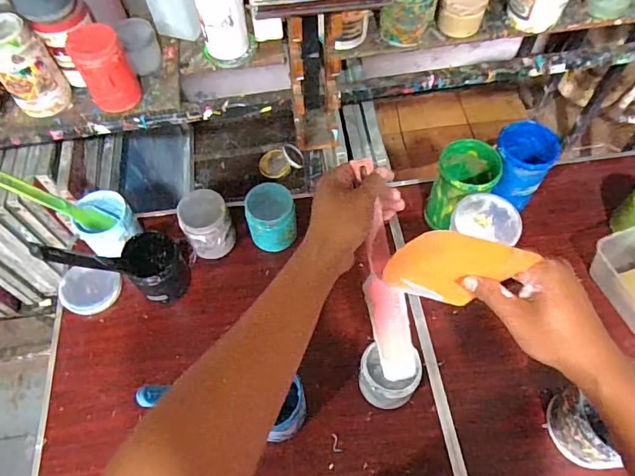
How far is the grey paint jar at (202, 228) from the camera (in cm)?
81.3
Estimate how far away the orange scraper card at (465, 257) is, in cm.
41.7
